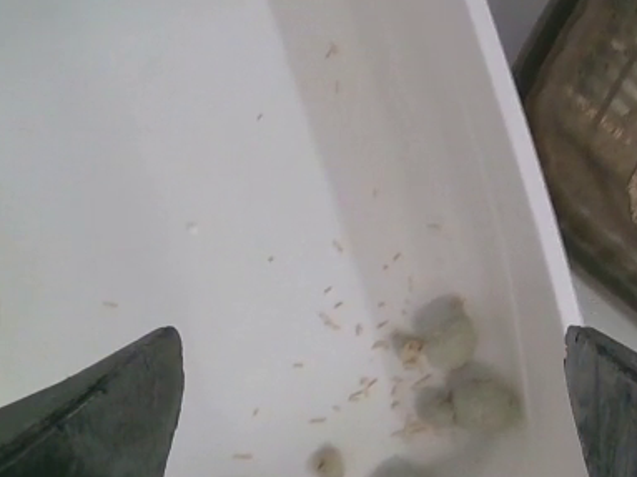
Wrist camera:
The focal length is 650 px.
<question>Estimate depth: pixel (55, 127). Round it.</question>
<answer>approximately 37 centimetres</answer>
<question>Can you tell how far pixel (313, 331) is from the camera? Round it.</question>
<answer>approximately 37 centimetres</answer>
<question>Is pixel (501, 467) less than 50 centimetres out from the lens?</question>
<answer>yes</answer>
